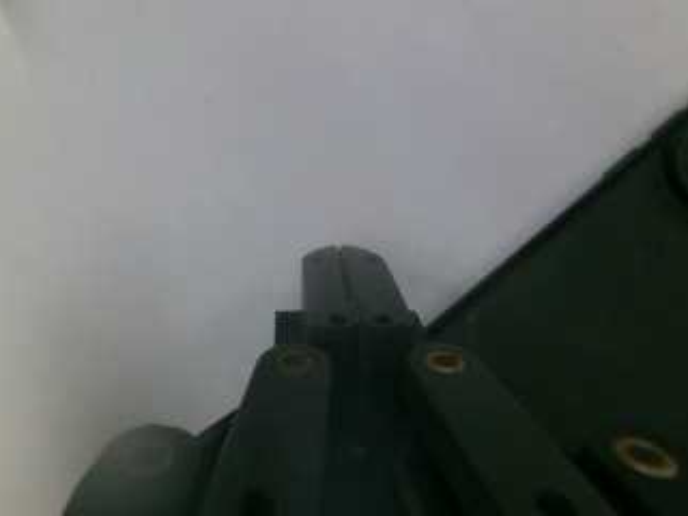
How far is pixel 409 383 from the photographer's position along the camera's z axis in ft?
0.222

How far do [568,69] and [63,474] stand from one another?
167 mm

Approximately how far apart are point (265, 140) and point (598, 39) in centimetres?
9.7

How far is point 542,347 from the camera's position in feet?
0.291

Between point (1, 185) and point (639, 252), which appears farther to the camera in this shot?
point (1, 185)

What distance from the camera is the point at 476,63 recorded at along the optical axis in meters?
0.137

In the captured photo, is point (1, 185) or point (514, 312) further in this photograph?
point (1, 185)

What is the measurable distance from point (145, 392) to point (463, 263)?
0.275ft

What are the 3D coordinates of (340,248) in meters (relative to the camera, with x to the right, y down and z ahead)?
(-0.001, -0.002, 0.111)

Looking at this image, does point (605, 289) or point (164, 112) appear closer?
point (605, 289)

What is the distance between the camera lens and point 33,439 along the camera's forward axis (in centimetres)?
10.7

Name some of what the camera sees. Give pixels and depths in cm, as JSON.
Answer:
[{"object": "case", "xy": [626, 323], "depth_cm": 8.8}]

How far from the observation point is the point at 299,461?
5.1cm

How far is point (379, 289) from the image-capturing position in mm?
84

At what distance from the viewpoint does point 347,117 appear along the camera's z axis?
0.133m

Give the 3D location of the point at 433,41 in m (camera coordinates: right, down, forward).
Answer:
(0.026, -0.064, 0.141)

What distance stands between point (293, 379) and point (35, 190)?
0.117 metres

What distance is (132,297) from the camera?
118 mm
